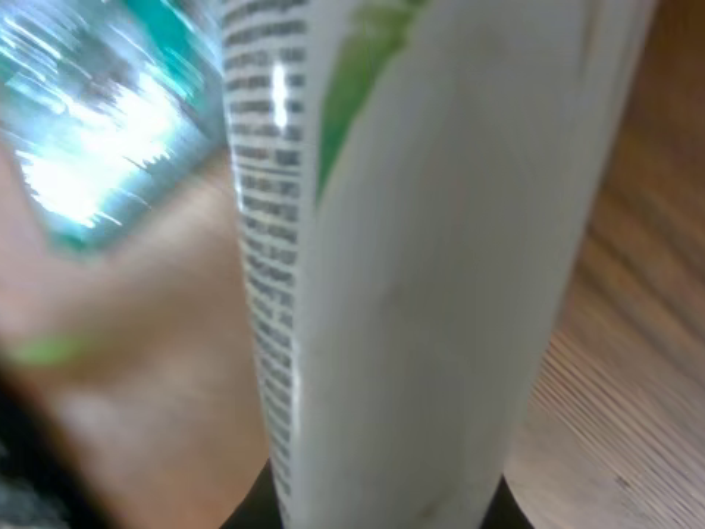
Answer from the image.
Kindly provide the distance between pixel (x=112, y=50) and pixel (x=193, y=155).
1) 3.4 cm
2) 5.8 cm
2)
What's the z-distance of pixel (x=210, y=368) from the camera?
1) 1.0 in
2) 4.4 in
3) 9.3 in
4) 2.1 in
3)
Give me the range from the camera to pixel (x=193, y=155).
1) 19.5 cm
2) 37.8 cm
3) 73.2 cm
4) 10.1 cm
1)
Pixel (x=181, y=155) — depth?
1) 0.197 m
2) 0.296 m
1)
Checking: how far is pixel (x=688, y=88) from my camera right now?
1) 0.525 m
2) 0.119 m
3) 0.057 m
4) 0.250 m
2)
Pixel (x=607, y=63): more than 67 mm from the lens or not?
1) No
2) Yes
2)
